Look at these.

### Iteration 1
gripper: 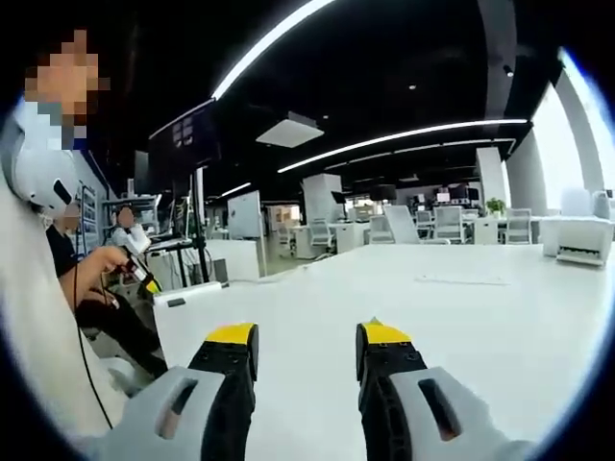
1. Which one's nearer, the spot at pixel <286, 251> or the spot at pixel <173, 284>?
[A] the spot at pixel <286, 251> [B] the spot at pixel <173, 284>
B
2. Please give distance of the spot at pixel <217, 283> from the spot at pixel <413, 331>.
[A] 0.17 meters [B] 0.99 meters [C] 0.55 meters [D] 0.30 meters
C
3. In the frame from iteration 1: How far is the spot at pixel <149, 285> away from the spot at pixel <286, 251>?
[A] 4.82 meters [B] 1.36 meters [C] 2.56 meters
A
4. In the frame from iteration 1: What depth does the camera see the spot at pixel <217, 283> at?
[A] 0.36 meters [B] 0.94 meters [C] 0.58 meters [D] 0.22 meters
C

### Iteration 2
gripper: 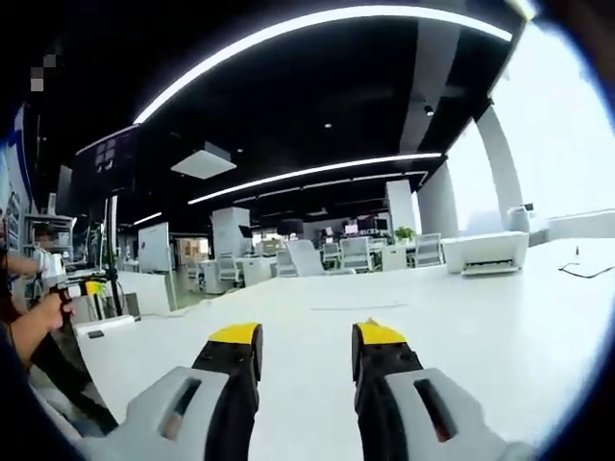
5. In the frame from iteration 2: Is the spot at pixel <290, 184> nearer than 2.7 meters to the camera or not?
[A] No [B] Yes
A
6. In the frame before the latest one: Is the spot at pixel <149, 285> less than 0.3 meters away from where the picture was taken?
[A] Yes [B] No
B
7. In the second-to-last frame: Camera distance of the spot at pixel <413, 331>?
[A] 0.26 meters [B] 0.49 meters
A
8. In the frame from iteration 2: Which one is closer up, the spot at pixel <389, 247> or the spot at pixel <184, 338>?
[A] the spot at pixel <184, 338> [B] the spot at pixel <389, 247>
A
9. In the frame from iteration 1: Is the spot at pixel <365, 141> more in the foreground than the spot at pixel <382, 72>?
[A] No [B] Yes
A
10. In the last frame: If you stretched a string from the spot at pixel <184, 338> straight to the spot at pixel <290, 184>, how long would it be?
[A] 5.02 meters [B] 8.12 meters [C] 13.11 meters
A
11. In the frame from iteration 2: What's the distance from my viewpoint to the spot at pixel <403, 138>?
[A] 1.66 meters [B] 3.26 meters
B
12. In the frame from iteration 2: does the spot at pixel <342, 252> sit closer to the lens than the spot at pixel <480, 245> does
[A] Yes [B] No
B
